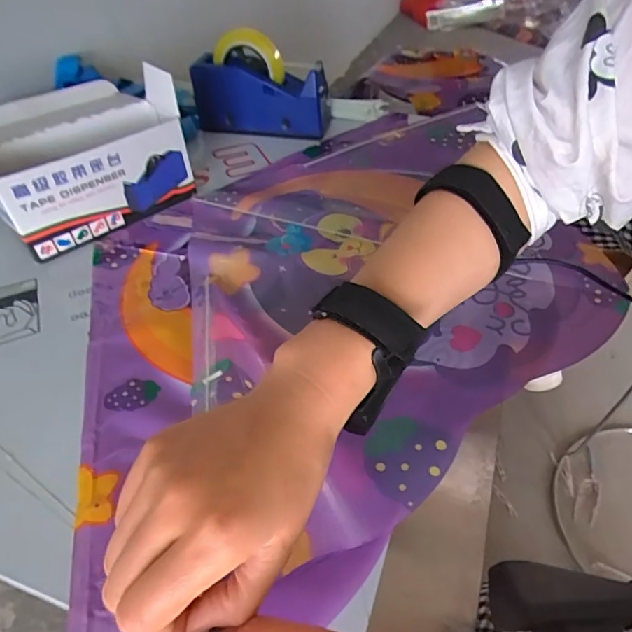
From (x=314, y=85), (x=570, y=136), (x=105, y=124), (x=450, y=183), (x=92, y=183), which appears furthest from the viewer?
(x=314, y=85)

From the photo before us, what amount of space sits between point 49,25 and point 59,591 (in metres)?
0.962

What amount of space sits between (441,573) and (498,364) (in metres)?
0.281

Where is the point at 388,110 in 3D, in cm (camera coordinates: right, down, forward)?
(12.8, -36.0, 81.4)

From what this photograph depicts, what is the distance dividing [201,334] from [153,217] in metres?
0.236

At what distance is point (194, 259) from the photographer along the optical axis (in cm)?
54.1

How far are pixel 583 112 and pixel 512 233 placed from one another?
2.88 inches

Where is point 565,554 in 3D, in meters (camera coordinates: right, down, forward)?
(0.402, 0.383, 0.715)

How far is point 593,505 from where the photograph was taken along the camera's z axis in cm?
76.1

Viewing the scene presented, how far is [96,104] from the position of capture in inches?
26.21

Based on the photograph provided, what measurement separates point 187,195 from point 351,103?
34.1cm

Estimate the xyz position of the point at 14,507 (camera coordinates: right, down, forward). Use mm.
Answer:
(-217, 139, 345)

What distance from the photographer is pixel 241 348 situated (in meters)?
0.420

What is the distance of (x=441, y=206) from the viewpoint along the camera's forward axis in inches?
11.25

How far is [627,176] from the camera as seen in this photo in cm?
25.4

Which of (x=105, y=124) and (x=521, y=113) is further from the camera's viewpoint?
(x=105, y=124)

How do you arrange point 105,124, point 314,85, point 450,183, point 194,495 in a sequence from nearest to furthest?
point 194,495 < point 450,183 < point 105,124 < point 314,85

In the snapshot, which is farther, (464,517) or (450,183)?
(464,517)

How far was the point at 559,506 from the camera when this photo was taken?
76.8cm

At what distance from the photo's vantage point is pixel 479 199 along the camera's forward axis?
281mm

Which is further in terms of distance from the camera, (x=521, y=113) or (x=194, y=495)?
(x=521, y=113)

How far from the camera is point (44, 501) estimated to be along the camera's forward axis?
0.351 meters

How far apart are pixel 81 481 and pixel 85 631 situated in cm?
10.5
